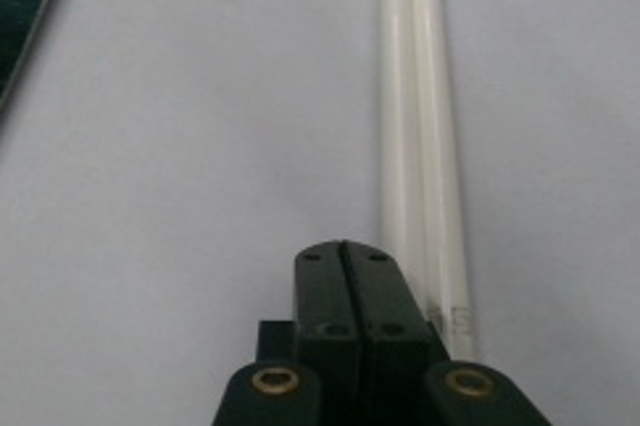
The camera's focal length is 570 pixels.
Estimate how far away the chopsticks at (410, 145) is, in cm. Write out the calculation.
Real size ≈ 1.5 cm
Endpoints: (382, 148), (455, 141)
Apparent size = √((455 - 382)² + (148 - 141)²) = 73 px
Depth = focal length × real size / apparent size = 570 × 1.5 / 73 = 11.7 cm
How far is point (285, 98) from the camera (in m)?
0.127
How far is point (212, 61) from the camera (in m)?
0.130
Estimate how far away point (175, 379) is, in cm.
10.8
